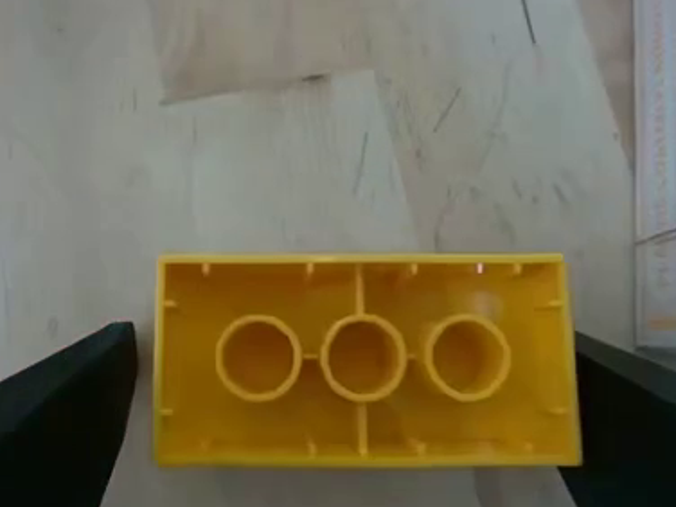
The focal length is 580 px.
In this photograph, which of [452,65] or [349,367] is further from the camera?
[452,65]

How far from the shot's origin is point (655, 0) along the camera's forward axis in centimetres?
12.0

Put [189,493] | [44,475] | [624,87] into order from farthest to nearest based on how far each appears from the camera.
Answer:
[624,87], [189,493], [44,475]

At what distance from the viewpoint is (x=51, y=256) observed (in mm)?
108

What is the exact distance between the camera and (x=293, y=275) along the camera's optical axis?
0.283 feet

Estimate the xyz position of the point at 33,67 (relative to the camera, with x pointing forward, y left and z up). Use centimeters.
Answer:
(11.3, 6.3, 3.8)

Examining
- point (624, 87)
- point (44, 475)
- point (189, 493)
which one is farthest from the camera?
point (624, 87)

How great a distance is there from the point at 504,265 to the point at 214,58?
7.2 centimetres

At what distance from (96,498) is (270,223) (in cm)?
5.7

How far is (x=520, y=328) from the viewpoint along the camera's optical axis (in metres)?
0.09

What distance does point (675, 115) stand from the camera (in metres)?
0.11

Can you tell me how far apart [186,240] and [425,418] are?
5.6 cm

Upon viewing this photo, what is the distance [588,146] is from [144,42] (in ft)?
0.31

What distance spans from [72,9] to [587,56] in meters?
0.11

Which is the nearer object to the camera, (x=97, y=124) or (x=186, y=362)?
(x=186, y=362)

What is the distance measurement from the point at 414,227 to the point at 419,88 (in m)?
0.03

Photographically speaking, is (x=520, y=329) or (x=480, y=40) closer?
(x=520, y=329)

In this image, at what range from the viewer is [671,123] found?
112mm

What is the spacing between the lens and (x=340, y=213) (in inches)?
4.53

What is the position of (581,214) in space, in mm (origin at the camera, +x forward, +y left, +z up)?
(120, -48, 8)

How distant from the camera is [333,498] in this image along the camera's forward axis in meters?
0.11

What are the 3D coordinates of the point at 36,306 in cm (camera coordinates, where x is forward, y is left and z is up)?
(10.6, 5.8, -1.0)

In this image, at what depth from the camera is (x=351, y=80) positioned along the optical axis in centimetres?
12.0
